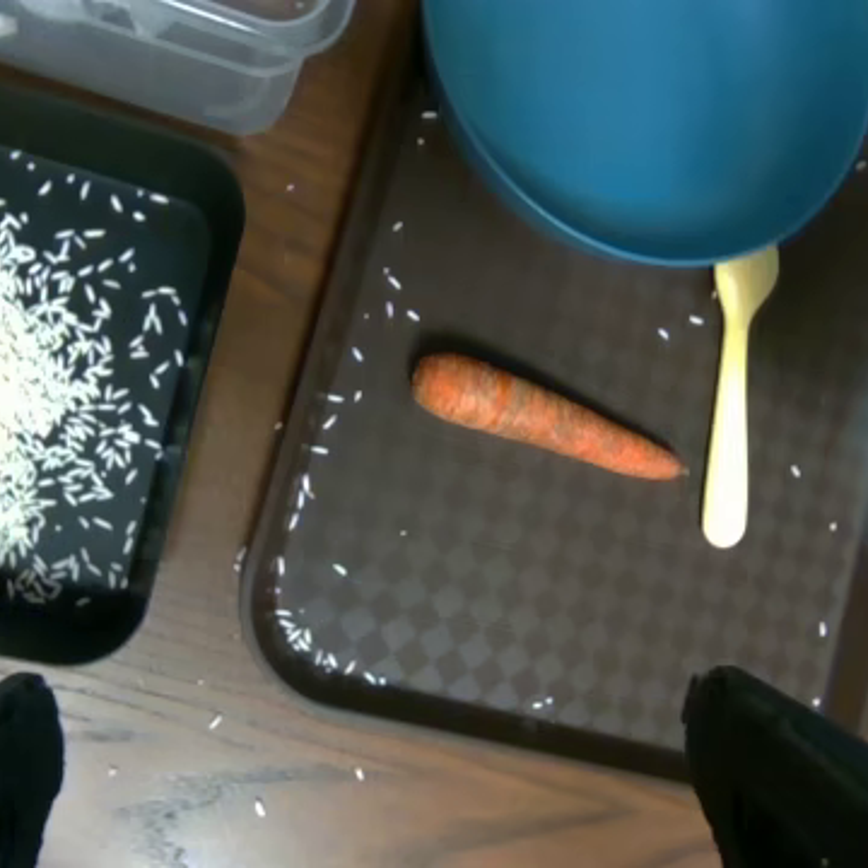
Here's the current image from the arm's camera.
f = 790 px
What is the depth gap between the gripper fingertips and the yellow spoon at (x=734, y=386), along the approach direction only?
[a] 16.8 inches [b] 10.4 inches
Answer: [b]
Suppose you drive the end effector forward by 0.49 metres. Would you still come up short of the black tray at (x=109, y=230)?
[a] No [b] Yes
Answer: [a]
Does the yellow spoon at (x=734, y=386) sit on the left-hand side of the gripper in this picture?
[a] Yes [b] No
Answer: [b]
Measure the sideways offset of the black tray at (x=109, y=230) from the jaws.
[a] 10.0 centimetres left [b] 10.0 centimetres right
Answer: [a]
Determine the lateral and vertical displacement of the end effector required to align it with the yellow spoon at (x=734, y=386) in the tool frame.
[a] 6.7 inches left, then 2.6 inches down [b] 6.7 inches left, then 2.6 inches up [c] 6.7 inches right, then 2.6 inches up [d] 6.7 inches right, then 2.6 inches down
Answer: [d]
